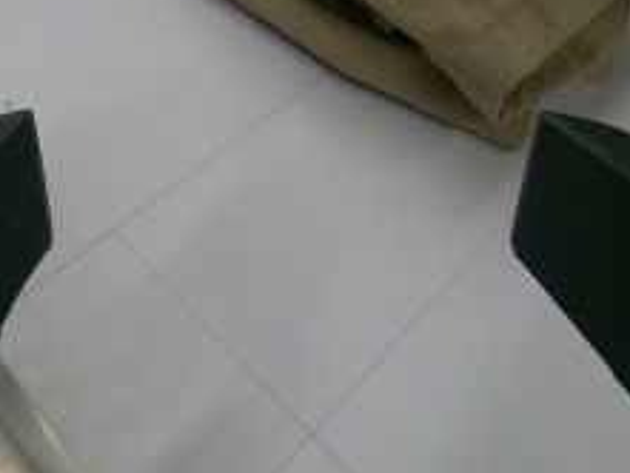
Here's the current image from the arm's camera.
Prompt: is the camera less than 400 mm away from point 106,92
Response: yes

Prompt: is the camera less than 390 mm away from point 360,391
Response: yes

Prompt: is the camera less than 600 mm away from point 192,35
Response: yes

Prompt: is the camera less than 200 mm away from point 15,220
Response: yes

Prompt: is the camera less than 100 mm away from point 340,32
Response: no

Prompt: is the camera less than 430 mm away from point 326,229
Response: yes

